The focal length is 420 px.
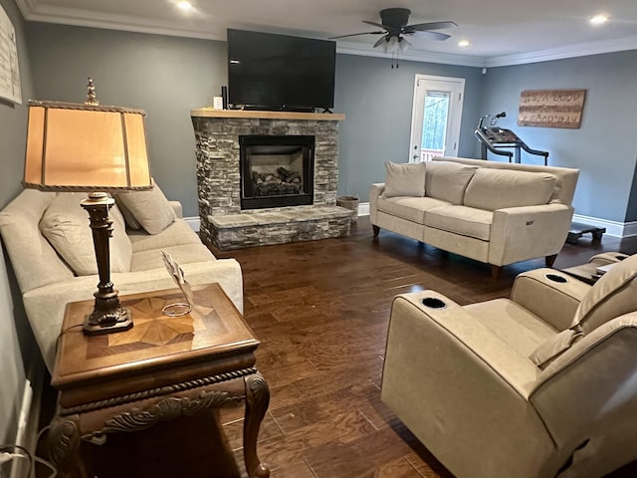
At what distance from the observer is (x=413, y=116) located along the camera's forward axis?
636 centimetres

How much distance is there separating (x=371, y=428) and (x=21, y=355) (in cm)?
158

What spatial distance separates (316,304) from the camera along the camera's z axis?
3158 mm

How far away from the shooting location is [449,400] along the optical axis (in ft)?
4.82

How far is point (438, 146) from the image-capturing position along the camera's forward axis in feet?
22.3

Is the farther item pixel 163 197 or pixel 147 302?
pixel 163 197

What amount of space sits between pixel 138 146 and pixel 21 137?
6.79ft

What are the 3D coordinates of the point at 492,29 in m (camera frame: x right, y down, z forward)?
(1.87, -2.25, 4.55)

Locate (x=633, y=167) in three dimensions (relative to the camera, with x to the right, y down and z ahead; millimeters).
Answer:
(3827, -865, 5141)

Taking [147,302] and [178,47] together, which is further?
[178,47]

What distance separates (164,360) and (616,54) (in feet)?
20.4

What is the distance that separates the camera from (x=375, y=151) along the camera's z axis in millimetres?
6195

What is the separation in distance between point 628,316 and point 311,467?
4.05 ft

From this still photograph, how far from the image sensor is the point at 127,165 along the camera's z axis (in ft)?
4.19

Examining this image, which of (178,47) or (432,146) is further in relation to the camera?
(432,146)

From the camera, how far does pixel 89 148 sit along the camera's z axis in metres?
1.24

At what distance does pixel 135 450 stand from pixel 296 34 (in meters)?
4.59

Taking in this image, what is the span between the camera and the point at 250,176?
5027 millimetres

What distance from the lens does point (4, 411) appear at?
55.3 inches

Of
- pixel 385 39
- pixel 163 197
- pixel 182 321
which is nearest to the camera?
pixel 182 321

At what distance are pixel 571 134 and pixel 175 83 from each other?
513cm

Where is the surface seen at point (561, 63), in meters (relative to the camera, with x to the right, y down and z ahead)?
(3.30, -2.38, 5.74)

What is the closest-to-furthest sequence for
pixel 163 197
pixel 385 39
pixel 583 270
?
1. pixel 583 270
2. pixel 163 197
3. pixel 385 39
